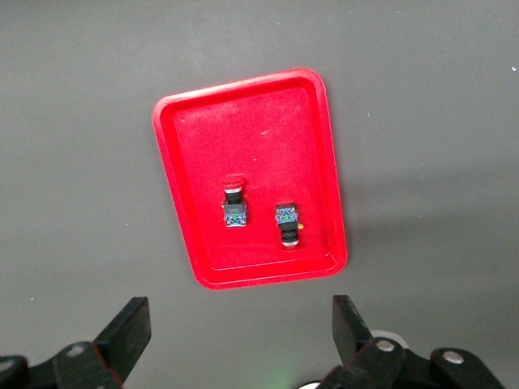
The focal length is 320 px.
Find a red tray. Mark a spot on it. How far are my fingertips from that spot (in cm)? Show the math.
Where the fingertips would meet: pixel (242, 316), depth ≈ 16.4 cm
Red tray: pixel (260, 130), depth ≈ 49.4 cm
Forward = object depth - fingertip depth = 49.4 - 16.4 = 33.0 cm
Right of the fingertips ≈ 0.8 cm
Down from the fingertips ≈ -16.9 cm
Distance = √(forward² + right² + down²) = √(33.0² + 0.8² + (-16.9)²) = 37.1 cm
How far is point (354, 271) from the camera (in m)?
0.54
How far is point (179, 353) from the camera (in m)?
0.62
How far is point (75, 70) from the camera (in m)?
0.49
